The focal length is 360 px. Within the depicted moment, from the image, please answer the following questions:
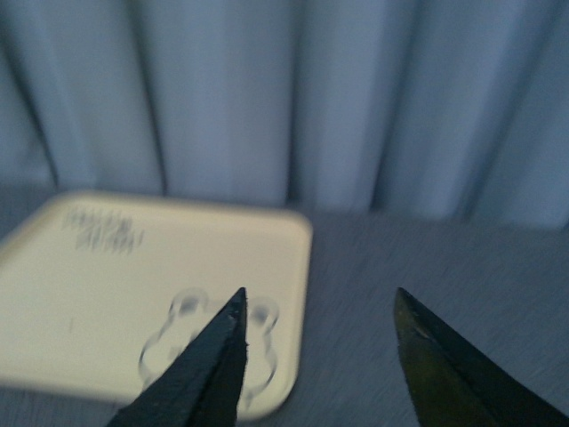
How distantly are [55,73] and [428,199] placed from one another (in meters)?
0.448

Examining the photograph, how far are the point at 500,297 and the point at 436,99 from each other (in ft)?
0.727

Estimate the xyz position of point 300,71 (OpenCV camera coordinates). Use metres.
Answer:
(0.017, -0.162, 0.390)

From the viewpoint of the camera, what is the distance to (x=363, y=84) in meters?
0.369

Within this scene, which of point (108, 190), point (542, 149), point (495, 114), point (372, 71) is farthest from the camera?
point (108, 190)

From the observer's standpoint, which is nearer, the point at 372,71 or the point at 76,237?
the point at 372,71

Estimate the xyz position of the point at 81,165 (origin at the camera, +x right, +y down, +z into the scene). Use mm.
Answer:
(-259, -66, 447)

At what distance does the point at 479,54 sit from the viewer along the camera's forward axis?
1.151 feet

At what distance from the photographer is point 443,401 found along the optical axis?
2.96 inches

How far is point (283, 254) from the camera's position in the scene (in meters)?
0.386

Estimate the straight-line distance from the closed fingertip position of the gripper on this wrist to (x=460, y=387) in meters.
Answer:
0.043

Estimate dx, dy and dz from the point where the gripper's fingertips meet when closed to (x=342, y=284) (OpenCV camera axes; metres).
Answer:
(0.050, 0.044, 0.256)

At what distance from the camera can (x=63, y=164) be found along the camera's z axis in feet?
1.509

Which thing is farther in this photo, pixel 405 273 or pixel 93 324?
pixel 405 273

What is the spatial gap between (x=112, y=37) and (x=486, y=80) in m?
0.376

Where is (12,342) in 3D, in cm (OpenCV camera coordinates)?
(-22.7, 10.4, 29.2)

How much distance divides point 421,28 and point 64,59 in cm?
36.0

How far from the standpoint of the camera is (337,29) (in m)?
0.349

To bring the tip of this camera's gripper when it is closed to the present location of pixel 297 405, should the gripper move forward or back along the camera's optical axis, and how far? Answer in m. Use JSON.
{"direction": "forward", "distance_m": 0.156}

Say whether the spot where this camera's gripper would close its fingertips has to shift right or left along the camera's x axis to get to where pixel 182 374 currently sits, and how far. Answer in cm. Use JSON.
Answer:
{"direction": "left", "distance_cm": 2.8}

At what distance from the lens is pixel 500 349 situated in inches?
11.70

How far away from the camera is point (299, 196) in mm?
478

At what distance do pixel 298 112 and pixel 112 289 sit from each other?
0.278 m

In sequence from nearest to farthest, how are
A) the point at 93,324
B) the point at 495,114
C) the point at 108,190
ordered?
the point at 93,324 < the point at 495,114 < the point at 108,190

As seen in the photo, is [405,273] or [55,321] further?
[405,273]

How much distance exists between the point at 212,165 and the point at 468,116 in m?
0.298

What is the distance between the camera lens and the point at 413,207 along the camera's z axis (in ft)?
1.552
